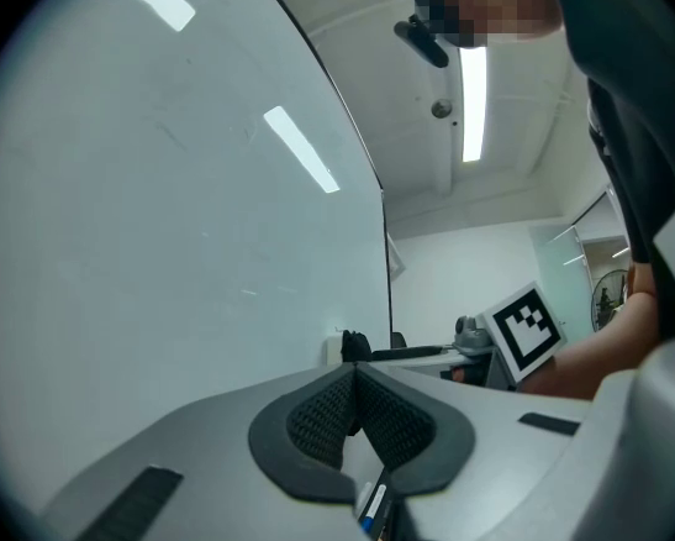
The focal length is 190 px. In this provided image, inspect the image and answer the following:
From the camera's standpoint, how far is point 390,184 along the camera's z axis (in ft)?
9.559

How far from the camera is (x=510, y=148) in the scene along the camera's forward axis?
1.881 metres

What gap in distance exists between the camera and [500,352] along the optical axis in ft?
0.354

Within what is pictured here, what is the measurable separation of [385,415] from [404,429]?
1.3 cm

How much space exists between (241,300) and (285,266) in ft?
0.183

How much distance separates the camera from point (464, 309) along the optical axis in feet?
7.251

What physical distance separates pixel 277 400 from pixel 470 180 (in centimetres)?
396.9

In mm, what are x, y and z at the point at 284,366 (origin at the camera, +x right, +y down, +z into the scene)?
(-45, 79, 142)

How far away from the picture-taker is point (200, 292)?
9.3cm

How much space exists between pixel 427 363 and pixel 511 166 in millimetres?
3995

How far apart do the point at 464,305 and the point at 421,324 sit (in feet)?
2.212

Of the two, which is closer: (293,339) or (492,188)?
(293,339)

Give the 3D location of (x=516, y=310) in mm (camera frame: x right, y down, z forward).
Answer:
(149, 32, 113)

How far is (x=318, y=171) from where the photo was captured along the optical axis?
0.809 feet

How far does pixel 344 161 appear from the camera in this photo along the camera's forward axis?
0.354 meters

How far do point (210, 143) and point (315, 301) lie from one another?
168 millimetres

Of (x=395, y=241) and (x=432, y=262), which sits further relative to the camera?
(x=395, y=241)

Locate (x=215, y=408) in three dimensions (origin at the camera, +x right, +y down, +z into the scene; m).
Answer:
(-0.050, 0.053, 0.057)

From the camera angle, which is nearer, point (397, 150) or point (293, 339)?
point (293, 339)

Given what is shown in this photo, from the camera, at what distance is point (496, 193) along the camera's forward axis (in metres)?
2.429

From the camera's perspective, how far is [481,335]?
13.6 cm

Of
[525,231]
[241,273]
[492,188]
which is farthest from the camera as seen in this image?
[492,188]

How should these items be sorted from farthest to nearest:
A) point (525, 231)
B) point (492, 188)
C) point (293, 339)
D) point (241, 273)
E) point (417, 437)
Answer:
point (492, 188) > point (525, 231) > point (293, 339) > point (241, 273) > point (417, 437)
